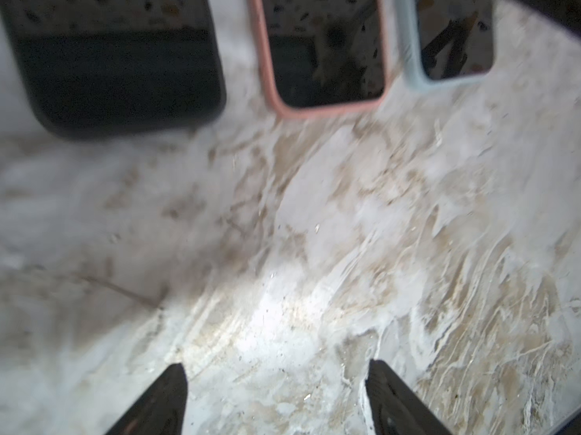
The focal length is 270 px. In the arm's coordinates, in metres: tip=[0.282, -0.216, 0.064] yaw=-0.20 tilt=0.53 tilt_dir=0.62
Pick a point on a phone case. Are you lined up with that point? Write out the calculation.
Phone case: pixel (476, 24)
Where the gripper would land: (237, 319)
Gap right in the image ≈ 0.160 m
Gap up in the image ≈ 0.168 m
Image right, in the arm's axes = (cos(yaw), sin(yaw)) = (cos(-0.20), sin(-0.20)) = (0.980, -0.199)
Image up, in the arm's axes = (-sin(yaw), cos(yaw)) = (0.199, 0.980)
Move = gap right * image right + gap up * image up = 0.160 * (0.980, -0.199) + 0.168 * (0.199, 0.980) = (0.190, 0.133) m
New position = tip + move = (0.282, -0.216) + (0.190, 0.133) = (0.472, -0.083) m
Distance to move = sqrt(0.190^2 + 0.133^2) = 0.232 m
Lined up (within 0.02 m)? 0.232 >= 0.02, so no
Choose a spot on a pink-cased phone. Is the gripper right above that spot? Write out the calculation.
Pink-cased phone: pixel (352, 105)
Where the gripper would land: (237, 319)
Gap right in the image ≈ 0.064 m
Gap up in the image ≈ 0.109 m
Image right, in the arm's axes = (cos(yaw), sin(yaw)) = (cos(-0.20), sin(-0.20)) = (0.980, -0.199)
Image up, in the arm's axes = (-sin(yaw), cos(yaw)) = (0.199, 0.980)
Move = gap right * image right + gap up * image up = 0.064 * (0.980, -0.199) + 0.109 * (0.199, 0.980) = (0.084, 0.094) m
New position = tip + move = (0.282, -0.216) + (0.084, 0.094) = (0.366, -0.122) m
Distance to move = sqrt(0.084^2 + 0.094^2) = 0.126 m
Lined up (within 0.02 m)? 0.126 >= 0.02, so no
